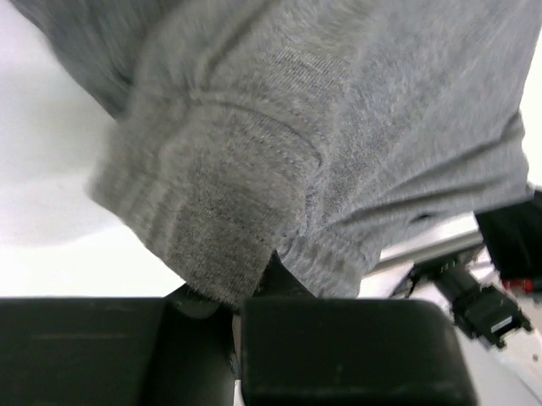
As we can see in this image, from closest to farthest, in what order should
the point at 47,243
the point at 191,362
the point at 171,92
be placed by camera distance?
the point at 191,362, the point at 171,92, the point at 47,243

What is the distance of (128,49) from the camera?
0.144 m

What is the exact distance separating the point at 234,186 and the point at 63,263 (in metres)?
0.189

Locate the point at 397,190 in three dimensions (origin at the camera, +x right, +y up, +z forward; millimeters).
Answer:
(97, 11, 243)

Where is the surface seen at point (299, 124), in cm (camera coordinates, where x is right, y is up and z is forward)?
(1.2, 2.7, 11.1)

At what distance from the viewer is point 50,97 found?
0.152 meters

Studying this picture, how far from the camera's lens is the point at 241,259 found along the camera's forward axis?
0.094 m

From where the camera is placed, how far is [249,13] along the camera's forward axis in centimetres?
12.6

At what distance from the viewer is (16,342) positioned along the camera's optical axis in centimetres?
3.1

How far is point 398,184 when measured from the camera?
0.778 ft

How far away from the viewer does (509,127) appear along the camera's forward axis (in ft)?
0.848

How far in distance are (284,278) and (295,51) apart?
0.084 metres

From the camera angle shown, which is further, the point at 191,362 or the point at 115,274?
the point at 115,274

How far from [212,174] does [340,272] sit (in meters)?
0.160

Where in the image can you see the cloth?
[322,144]

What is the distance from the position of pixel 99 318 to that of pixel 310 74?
0.370ft

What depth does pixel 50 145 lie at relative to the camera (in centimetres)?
16.8

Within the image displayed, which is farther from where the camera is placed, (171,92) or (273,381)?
(171,92)
